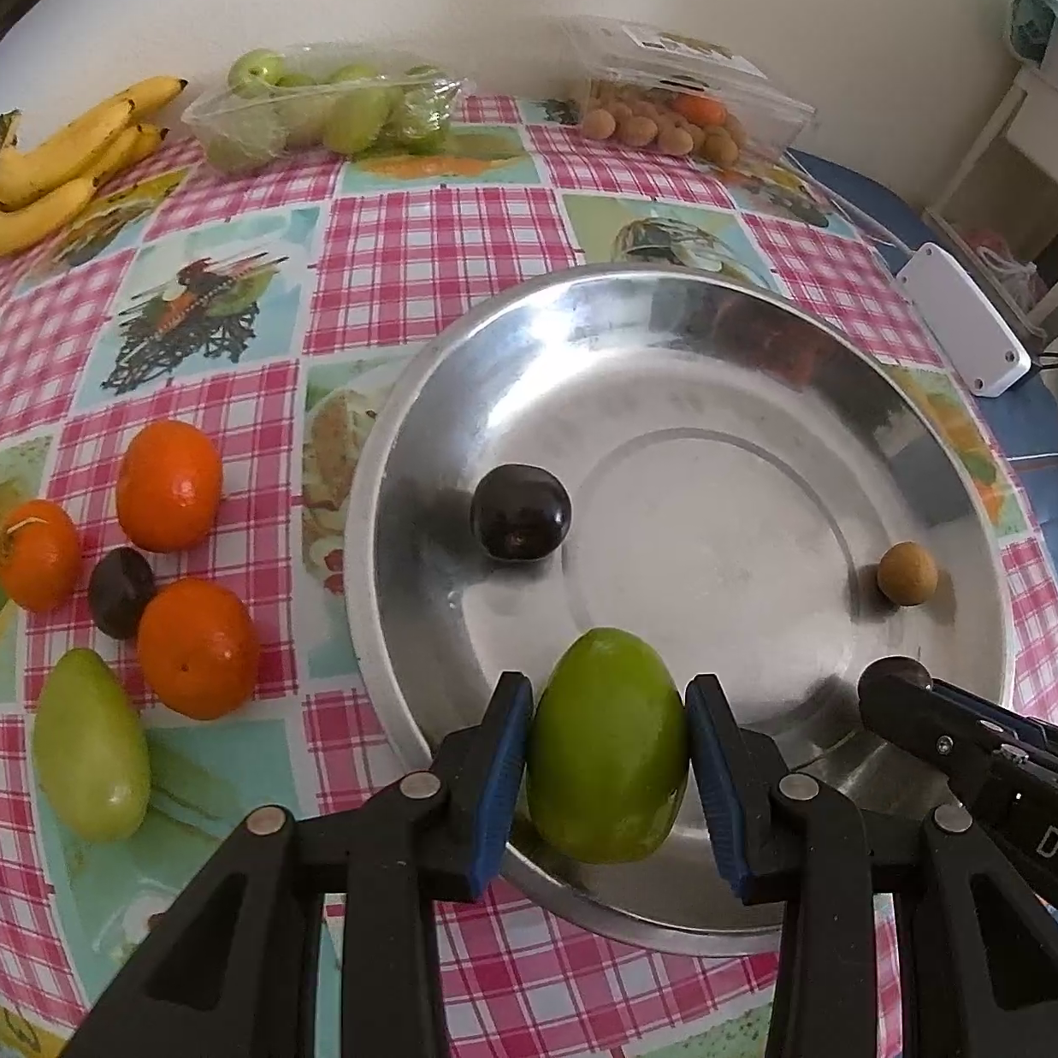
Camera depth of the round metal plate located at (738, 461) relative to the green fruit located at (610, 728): farther.
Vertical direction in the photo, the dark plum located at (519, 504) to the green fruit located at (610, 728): down.
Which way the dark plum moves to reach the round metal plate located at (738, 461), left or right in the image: right.
